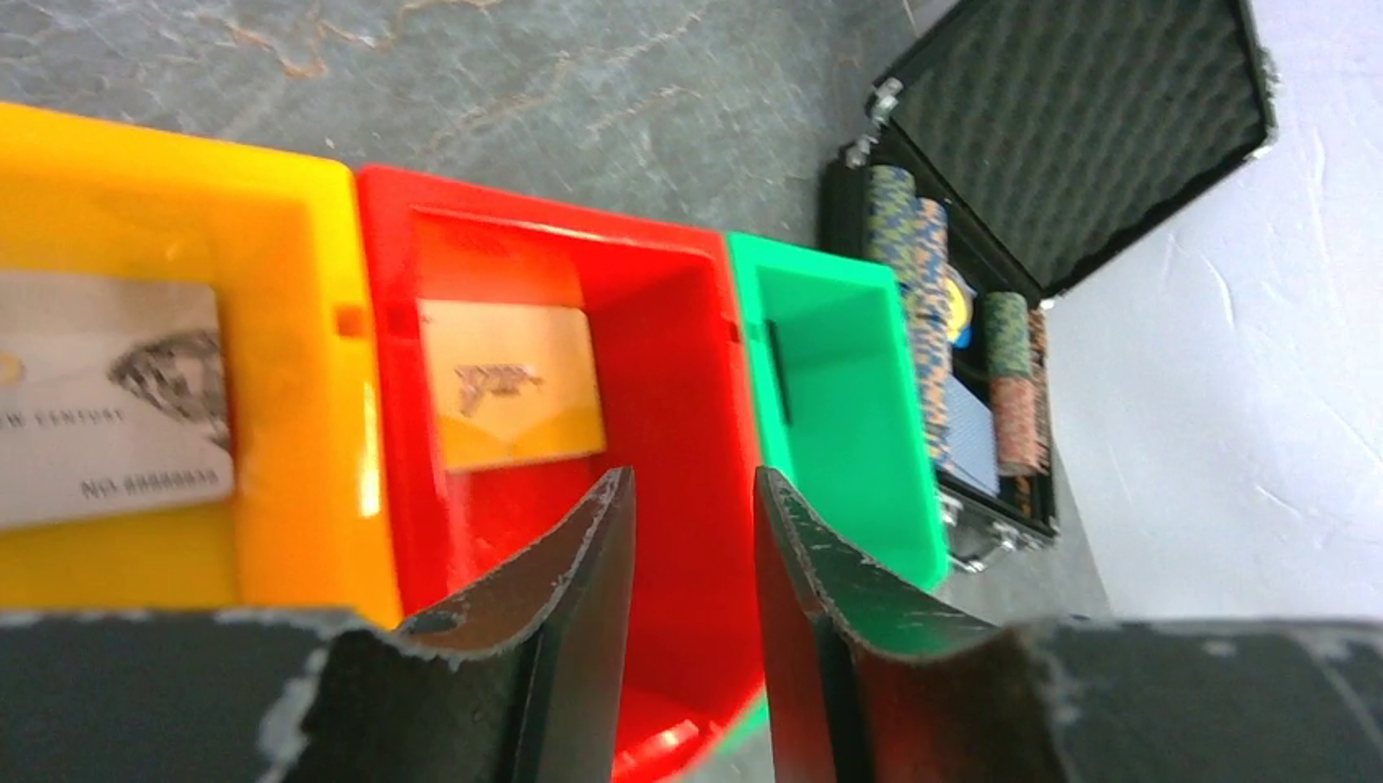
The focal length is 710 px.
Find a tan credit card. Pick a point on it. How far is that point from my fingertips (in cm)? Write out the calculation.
Where the fingertips would meet: at (693, 481), depth ≈ 14.9 cm
Tan credit card: at (113, 376), depth ≈ 16.0 cm
Ahead = object depth - fingertip depth = 16.0 - 14.9 = 1.1 cm
Right of the fingertips ≈ -13.3 cm
Down from the fingertips ≈ -2.3 cm
Distance = √(ahead² + right² + down²) = √(1.1² + (-13.3)² + (-2.3)²) = 13.5 cm
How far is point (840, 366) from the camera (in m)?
0.33
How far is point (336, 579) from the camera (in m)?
0.14
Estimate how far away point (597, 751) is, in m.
0.09
